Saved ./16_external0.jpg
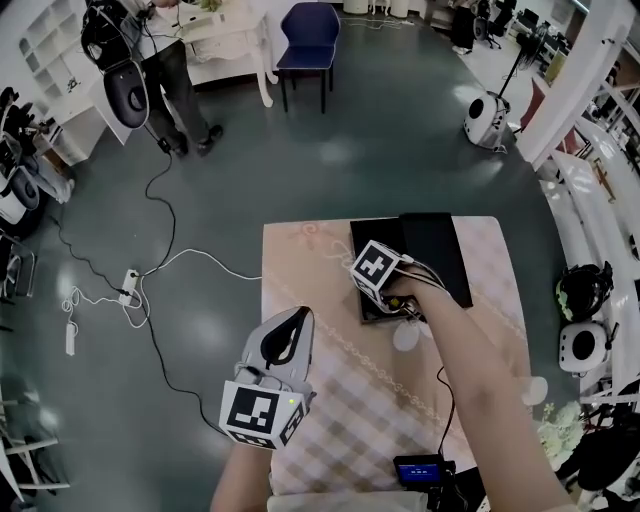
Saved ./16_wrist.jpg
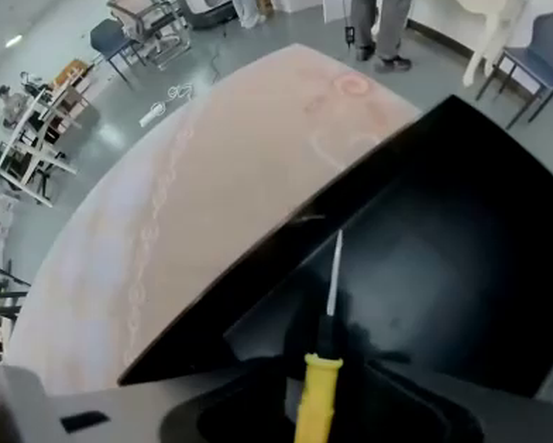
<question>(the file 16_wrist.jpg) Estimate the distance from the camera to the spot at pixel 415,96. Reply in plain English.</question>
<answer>In camera coordinates, the spot at pixel 415,96 has a depth of 112.3 cm.</answer>
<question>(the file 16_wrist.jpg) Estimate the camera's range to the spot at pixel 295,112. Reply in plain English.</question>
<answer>The z-distance from the camera to the spot at pixel 295,112 is 20.5 cm.</answer>
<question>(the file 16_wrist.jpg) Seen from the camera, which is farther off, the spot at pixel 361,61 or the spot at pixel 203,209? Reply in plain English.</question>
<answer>Between the spot at pixel 361,61 and the spot at pixel 203,209, the greater distance from the camera belongs to the spot at pixel 361,61.</answer>
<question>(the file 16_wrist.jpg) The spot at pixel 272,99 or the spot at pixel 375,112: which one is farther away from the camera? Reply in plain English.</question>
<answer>Depth comparison of the spot at pixel 272,99 and the spot at pixel 375,112: the farther is the spot at pixel 272,99.</answer>
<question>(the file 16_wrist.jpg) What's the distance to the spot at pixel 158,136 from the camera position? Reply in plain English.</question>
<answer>The image puts the spot at pixel 158,136 at a depth of 24.6 cm.</answer>
